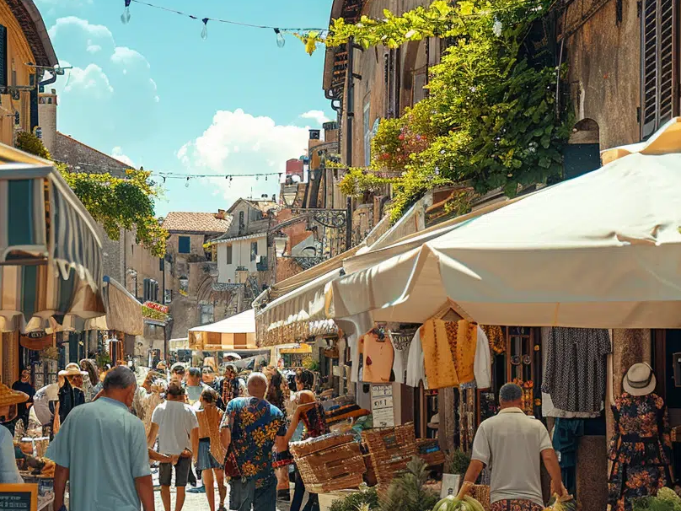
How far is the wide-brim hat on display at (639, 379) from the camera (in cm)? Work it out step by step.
Edges: (622, 380), (656, 380)
Actual size ~ 28.2 cm
Size in the image = 656 - 622 = 34 px
Focal length ~ 1150 px
Depth = focal length * actual size / size in the image = 1150 * 28.2 / 34 = 953.8 cm
